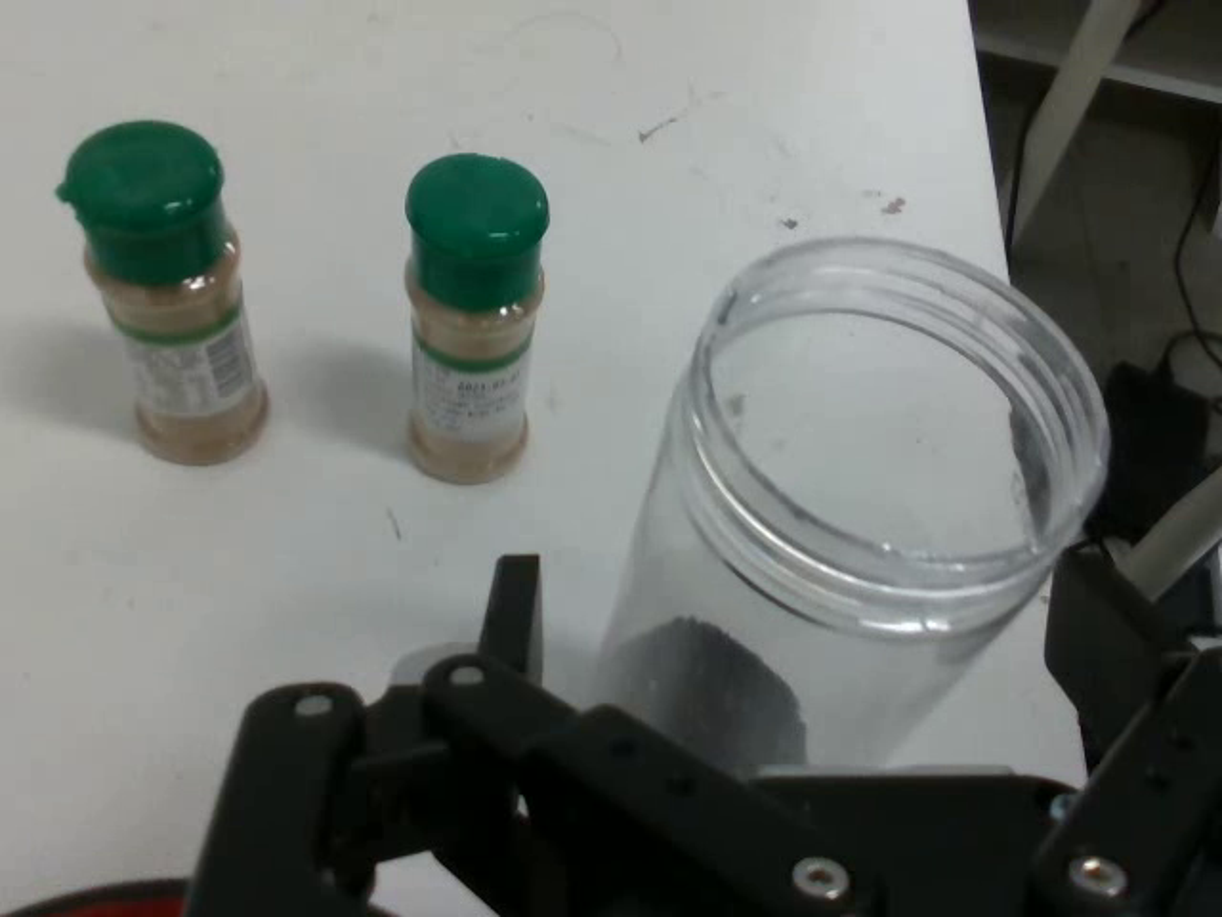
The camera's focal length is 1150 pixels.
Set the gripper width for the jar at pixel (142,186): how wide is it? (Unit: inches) Something like 1.3 inches.
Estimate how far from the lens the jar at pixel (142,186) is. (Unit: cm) Maybe 27.5 centimetres.
